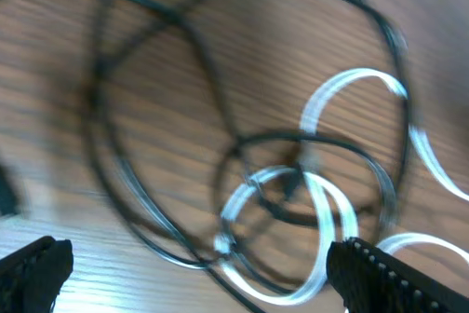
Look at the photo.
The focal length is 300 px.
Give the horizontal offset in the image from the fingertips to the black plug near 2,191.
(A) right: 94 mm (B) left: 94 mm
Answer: (B) left: 94 mm
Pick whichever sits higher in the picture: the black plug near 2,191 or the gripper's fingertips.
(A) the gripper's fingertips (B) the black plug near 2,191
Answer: (B) the black plug near 2,191
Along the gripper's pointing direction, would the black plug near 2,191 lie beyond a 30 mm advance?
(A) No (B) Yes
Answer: (B) Yes
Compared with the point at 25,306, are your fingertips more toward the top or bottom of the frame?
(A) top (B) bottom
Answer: (A) top
